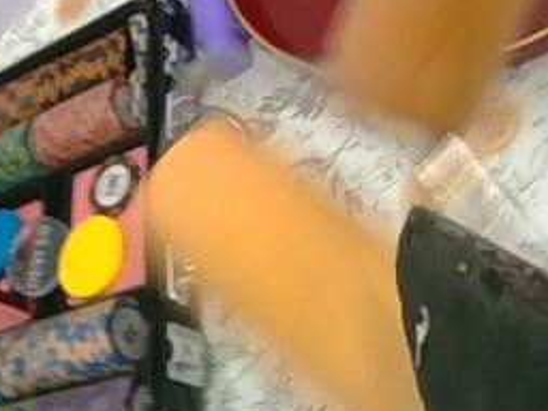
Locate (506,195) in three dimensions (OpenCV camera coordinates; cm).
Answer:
(10.2, -0.6, 43.6)

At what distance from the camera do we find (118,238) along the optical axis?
52.1 centimetres

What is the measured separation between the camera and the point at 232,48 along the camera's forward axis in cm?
54.1

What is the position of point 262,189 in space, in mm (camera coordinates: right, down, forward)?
(-3, -4, 197)

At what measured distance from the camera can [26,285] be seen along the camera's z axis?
560 millimetres

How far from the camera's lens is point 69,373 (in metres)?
0.49

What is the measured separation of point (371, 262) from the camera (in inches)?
7.27

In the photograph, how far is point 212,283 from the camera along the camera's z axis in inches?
8.03

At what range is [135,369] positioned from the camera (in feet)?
1.56

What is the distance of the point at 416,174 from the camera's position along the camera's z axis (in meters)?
0.47

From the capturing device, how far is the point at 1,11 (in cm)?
71.2

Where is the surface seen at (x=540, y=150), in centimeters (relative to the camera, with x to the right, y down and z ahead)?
(11.7, -2.6, 43.4)
